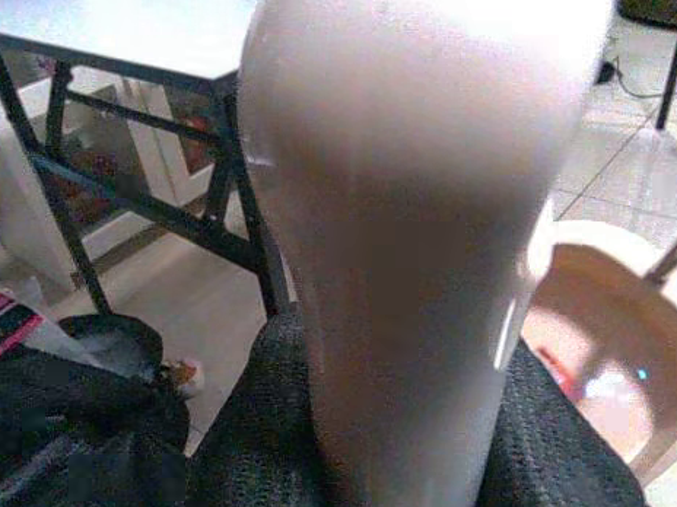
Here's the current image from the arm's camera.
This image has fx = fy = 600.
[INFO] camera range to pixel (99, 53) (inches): 21.0
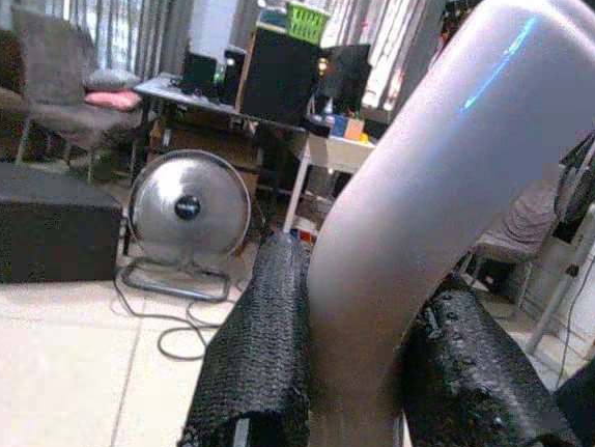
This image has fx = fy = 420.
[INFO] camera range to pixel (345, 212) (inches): 2.7
